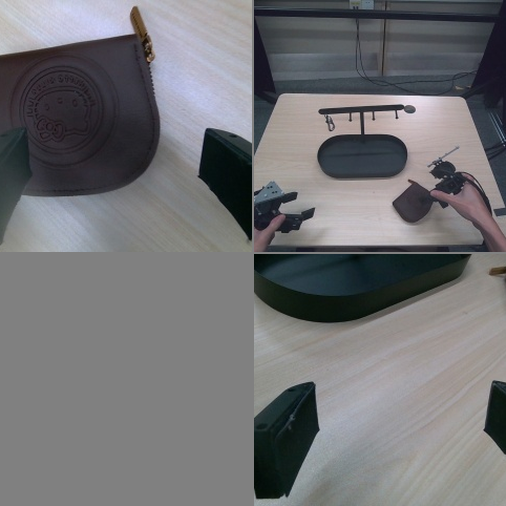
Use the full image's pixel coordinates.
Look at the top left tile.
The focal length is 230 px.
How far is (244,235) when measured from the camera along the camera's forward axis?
142 millimetres

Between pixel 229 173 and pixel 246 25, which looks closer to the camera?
pixel 229 173

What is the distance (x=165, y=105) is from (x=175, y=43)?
1.53 inches

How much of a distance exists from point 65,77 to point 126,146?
5.1 centimetres

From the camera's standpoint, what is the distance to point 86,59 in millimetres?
125

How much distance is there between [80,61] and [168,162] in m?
0.080

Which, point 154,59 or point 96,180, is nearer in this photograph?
point 96,180

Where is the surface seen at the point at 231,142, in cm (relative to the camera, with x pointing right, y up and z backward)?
(3.7, -0.6, -8.7)

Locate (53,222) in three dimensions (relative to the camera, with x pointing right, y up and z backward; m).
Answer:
(-0.049, -0.066, -0.151)

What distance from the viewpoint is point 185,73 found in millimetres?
146

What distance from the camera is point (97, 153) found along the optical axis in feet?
0.396

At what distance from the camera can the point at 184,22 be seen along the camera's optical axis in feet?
0.479

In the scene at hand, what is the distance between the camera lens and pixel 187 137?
0.478ft

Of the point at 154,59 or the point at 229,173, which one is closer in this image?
the point at 229,173

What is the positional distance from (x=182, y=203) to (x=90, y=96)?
8.6 cm

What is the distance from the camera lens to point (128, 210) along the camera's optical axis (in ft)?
0.484

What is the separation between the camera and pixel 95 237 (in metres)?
0.149
